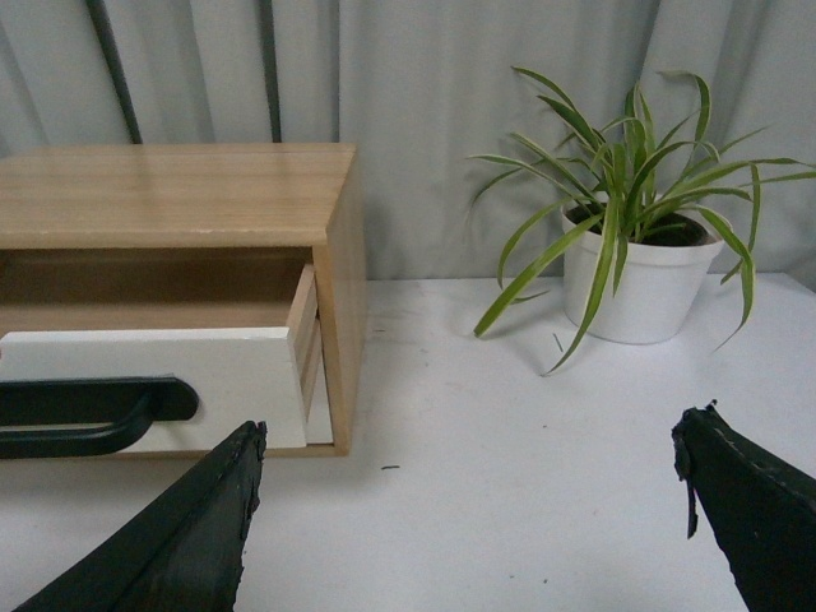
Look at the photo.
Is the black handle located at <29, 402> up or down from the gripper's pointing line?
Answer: down
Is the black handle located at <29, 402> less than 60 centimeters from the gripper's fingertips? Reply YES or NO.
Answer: YES
